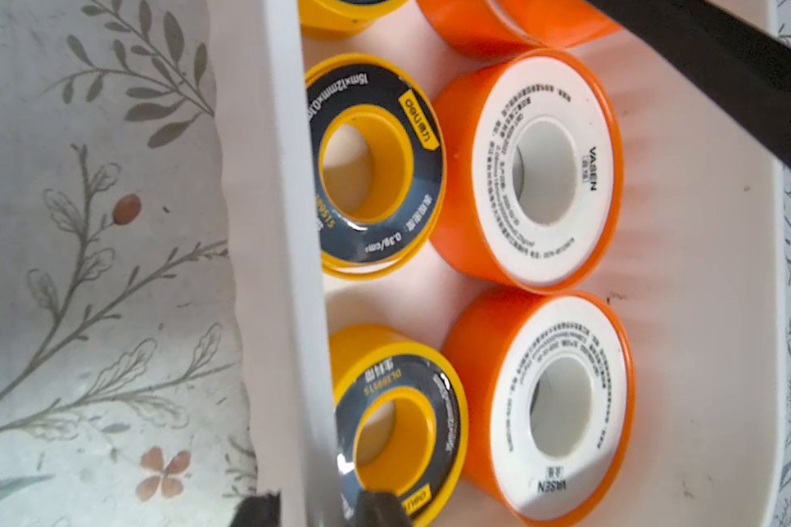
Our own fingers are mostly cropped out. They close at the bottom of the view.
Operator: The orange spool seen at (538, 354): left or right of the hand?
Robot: Right.
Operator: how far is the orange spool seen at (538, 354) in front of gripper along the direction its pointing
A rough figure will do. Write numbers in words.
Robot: Six centimetres.
